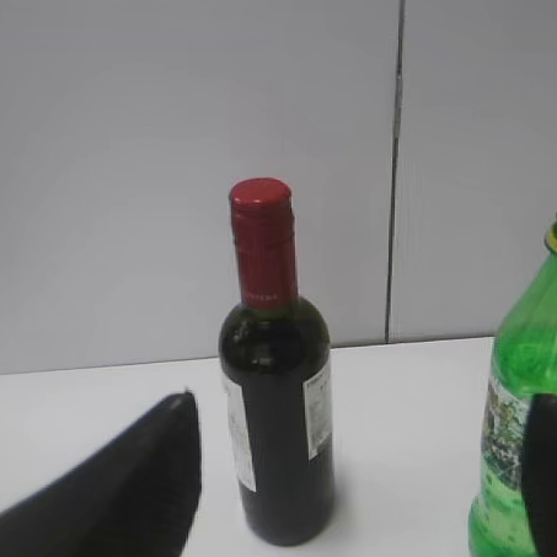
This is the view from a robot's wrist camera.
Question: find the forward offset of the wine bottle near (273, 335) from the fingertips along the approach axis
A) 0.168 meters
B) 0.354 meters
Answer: A

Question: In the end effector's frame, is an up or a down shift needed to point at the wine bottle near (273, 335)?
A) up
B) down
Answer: B

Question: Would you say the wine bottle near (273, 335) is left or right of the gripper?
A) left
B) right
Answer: A

